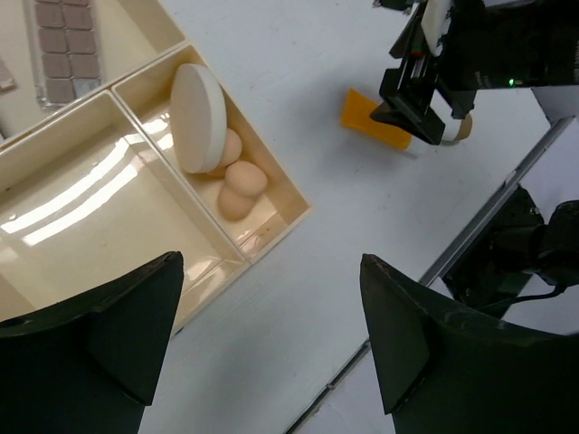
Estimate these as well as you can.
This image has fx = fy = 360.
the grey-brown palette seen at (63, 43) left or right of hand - Left
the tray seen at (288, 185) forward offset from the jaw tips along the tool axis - 13.9 centimetres
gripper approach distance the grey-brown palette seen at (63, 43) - 21.5 centimetres
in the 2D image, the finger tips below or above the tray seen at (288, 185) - Below
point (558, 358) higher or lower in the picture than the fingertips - Lower
